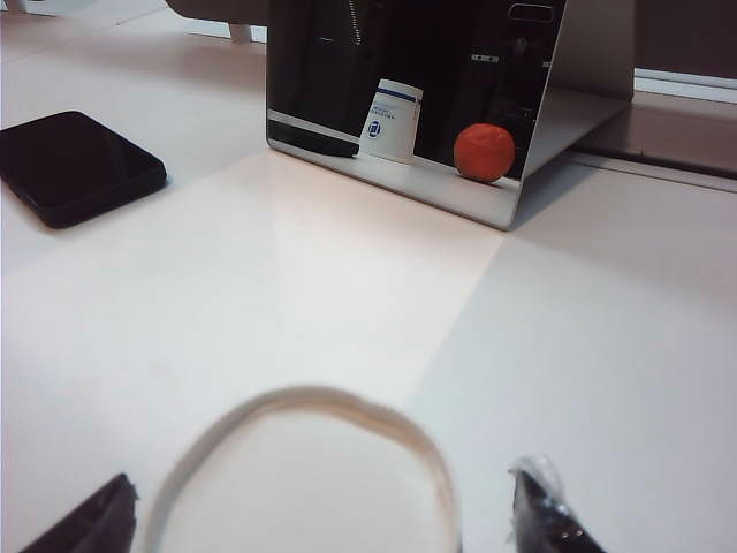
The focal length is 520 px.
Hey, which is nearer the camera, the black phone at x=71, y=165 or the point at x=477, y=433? The point at x=477, y=433
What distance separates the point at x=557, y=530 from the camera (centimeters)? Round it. 8 centimeters
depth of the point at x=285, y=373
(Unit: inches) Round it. 9 inches
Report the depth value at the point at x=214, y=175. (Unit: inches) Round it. 14 inches
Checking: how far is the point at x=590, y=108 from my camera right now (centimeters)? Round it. 40 centimeters
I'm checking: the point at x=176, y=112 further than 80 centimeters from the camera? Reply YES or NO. NO
